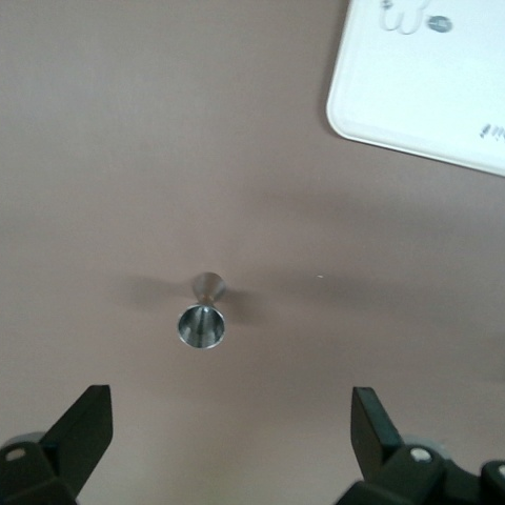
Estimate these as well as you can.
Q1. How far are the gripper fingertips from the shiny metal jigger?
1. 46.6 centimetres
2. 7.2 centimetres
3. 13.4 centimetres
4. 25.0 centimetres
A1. 4.

